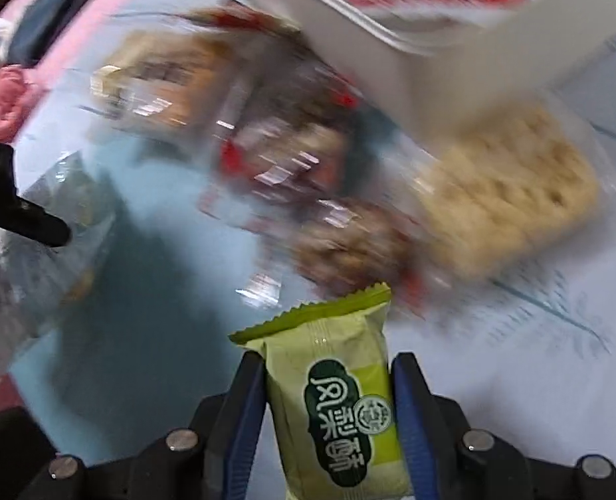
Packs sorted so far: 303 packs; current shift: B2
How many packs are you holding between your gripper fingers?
You are holding one pack.
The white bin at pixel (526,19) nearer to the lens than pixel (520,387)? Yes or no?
yes
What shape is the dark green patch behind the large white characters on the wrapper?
It is a long shape with rounded, lobed edges.
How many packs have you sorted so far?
I have sorted 303 packs so far.
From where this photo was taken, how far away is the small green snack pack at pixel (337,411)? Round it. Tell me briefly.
The small green snack pack at pixel (337,411) lies at roughly 0.11 m from the camera.
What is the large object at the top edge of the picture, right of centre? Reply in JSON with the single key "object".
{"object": "white bin"}
